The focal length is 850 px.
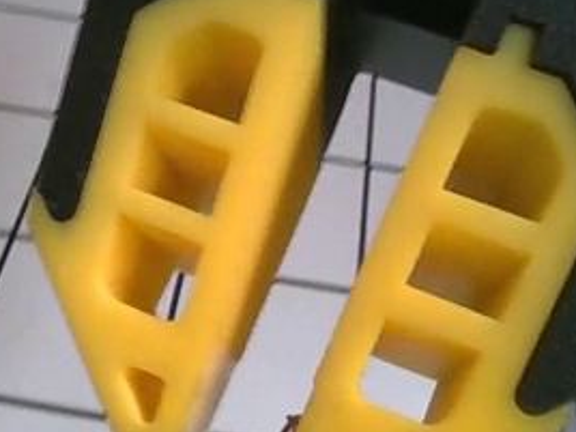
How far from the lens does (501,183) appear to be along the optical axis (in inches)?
4.12

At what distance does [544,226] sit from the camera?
9.0 centimetres

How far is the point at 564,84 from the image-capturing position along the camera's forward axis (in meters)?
0.089

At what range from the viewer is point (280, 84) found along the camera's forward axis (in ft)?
0.308

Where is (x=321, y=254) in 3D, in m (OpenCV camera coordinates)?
(0.019, 0.022, 0.499)

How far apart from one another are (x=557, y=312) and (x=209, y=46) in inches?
1.91

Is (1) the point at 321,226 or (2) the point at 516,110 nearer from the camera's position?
(2) the point at 516,110

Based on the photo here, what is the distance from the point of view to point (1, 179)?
0.506m

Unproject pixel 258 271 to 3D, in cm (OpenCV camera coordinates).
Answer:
(-0.4, 0.7, 10.5)

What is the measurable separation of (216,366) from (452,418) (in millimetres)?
27

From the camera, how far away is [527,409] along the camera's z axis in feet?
0.300

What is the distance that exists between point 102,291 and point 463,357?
0.041 metres

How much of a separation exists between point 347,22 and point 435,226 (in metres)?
0.036

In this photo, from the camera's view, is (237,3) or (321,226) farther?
(321,226)

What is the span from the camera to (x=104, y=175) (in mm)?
97

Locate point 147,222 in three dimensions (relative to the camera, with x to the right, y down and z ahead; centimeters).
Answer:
(-1.6, 0.1, 9.7)

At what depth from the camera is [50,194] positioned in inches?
3.85

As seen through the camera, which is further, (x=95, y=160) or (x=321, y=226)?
(x=321, y=226)

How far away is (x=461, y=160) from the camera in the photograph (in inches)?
3.93

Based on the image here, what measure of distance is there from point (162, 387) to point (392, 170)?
0.455m

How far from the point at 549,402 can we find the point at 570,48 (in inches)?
1.45
